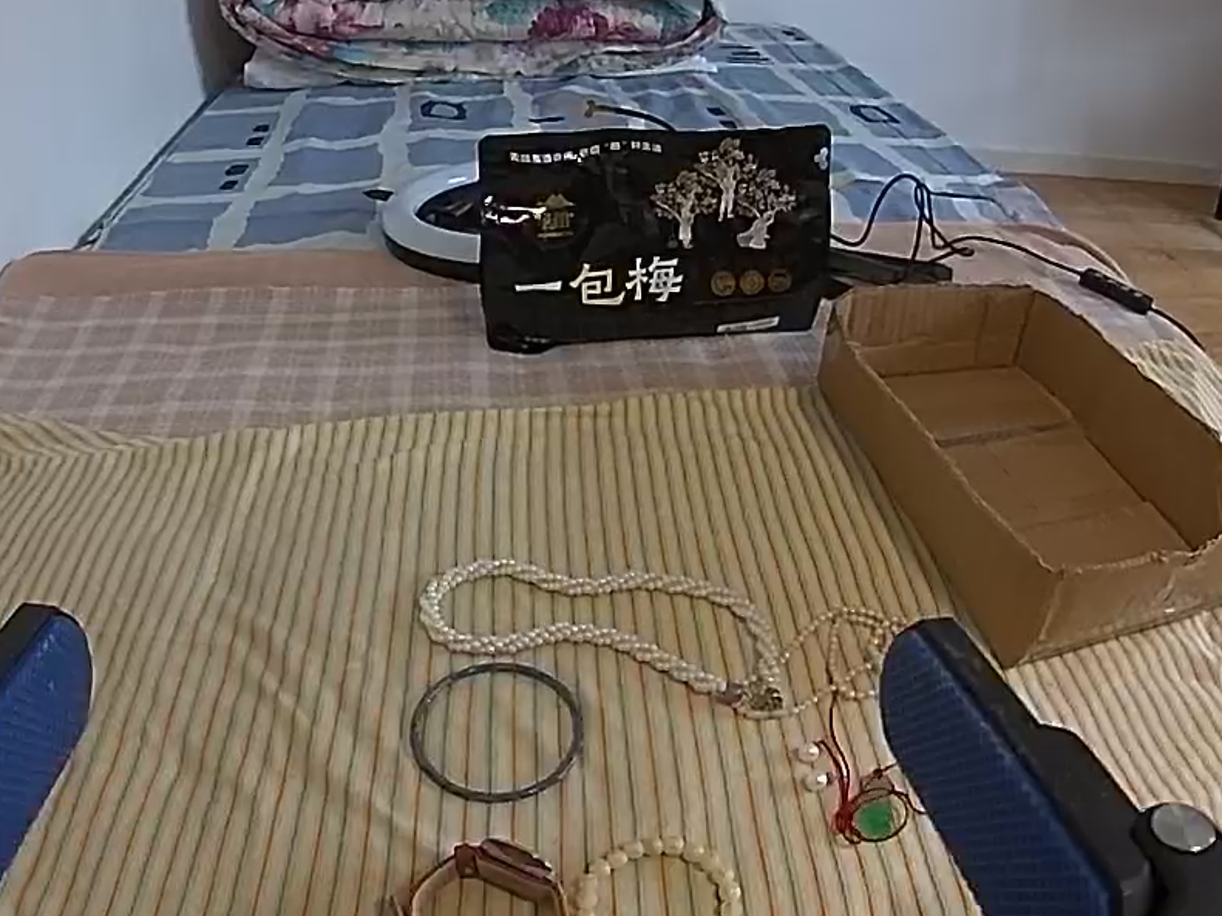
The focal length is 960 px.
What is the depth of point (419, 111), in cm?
118.2
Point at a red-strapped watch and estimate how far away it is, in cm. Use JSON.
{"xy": [492, 861], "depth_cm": 29.8}
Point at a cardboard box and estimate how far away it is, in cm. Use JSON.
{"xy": [1076, 505], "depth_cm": 45.2}
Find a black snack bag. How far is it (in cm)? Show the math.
Location: (604, 234)
Edges: (652, 130), (661, 336)
Size in pixels = sqrt((661 - 652)**2 + (336 - 130)**2) = 206 px
Real size ~ 13.7 cm
Depth = focal length * real size / size in pixels = 960 * 13.7 / 206 = 63.8 cm
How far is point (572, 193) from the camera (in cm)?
59.5
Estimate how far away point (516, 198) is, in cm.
59.3
